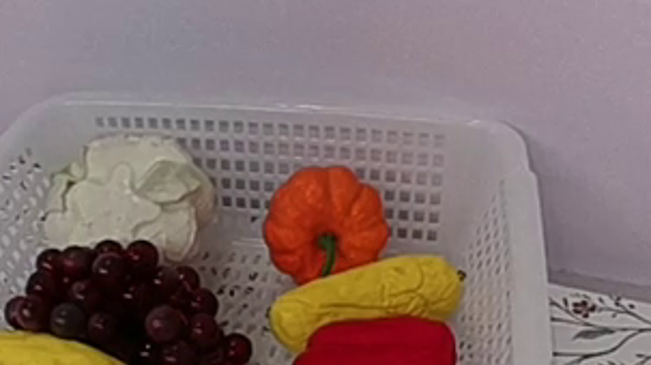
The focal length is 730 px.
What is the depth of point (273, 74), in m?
0.50
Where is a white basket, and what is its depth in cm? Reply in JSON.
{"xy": [454, 179], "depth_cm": 48.4}
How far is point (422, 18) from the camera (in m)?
0.44
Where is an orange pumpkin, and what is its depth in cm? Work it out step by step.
Location: (325, 222)
Edge pixels: (264, 238), (379, 202)
Apparent size = √((379 − 264)² + (238 − 202)²) = 121 px
Physical size ≈ 7.5 cm
Depth = focal length × physical size / apparent size = 730 × 7.5 / 121 = 45.2 cm
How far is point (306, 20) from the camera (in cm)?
46.5
